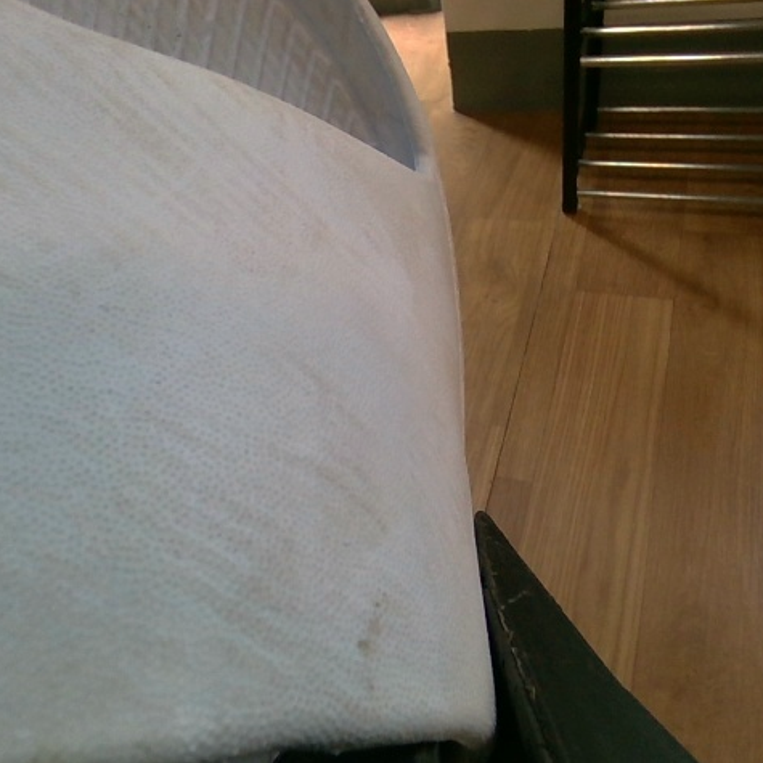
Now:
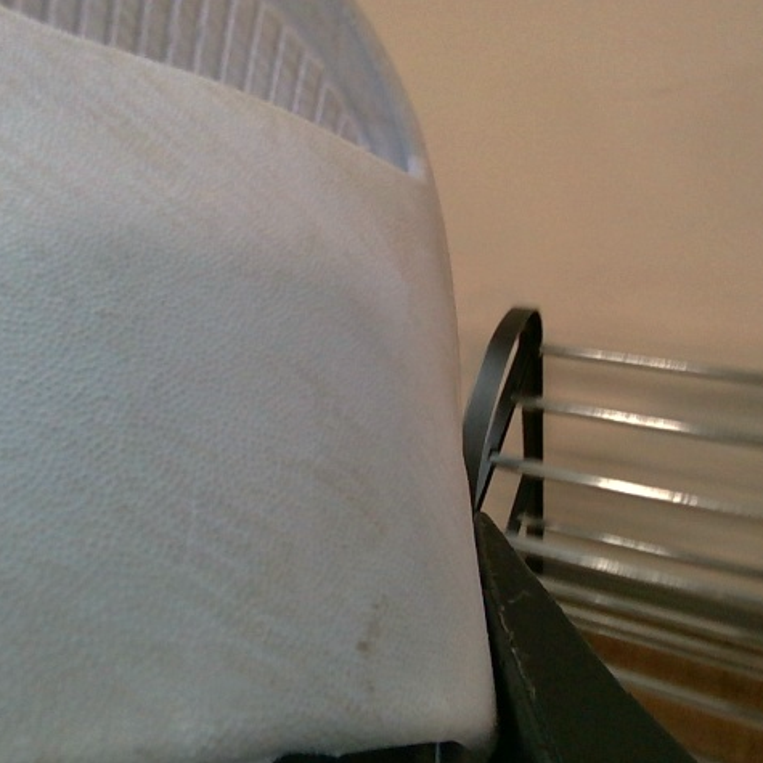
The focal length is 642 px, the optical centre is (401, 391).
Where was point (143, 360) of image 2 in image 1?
moved
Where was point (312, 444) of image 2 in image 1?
moved
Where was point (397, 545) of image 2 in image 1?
moved
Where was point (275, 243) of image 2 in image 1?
moved
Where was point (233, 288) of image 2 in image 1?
moved
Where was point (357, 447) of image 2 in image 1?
moved
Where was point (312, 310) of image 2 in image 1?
moved
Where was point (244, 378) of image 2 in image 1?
moved
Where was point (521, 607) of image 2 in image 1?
on the gripper
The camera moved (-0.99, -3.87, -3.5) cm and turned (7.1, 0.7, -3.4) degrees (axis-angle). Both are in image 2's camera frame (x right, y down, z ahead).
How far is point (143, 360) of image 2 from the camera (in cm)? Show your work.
Same point in image 1: it moved, so can't triangulate
Depth by eye ≈ 6.0 cm
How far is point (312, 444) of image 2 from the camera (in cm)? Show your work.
Same point in image 1: it moved, so can't triangulate
Depth by eye ≈ 6.4 cm
